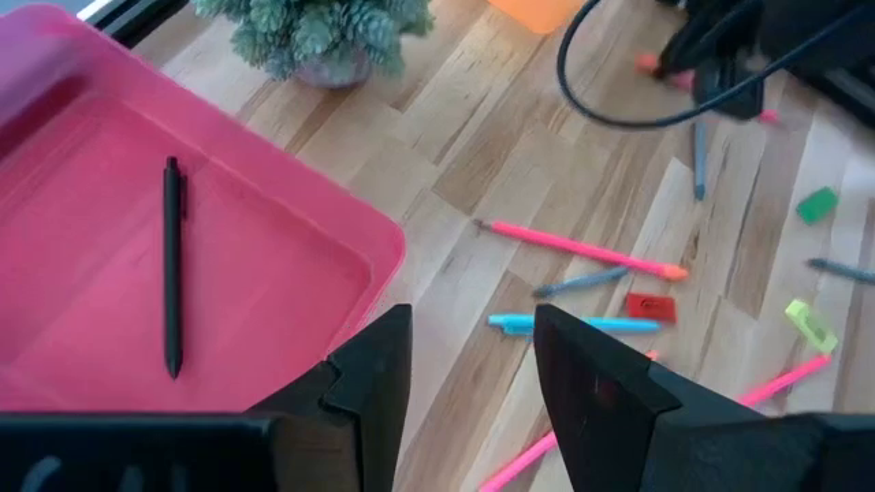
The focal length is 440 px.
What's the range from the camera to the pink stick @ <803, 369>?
Around 0.38 meters
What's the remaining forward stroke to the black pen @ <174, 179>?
Around 0.20 meters
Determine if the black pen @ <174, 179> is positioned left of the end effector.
Yes
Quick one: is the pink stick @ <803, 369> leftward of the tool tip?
No
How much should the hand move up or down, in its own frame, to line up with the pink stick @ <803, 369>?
Down 0.17 meters
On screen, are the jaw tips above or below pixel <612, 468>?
Above
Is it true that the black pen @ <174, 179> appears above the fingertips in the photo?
Yes
